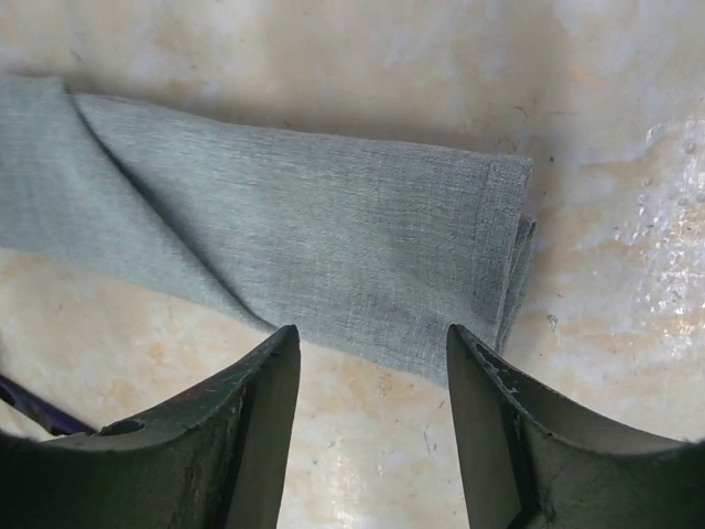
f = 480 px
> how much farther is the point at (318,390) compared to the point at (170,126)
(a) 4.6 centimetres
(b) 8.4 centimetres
(a) 4.6 centimetres
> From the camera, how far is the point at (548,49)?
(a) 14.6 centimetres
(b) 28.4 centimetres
(a) 14.6 centimetres
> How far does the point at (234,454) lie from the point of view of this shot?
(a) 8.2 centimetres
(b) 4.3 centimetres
(a) 8.2 centimetres
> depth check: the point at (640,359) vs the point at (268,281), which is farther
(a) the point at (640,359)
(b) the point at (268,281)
(b) the point at (268,281)
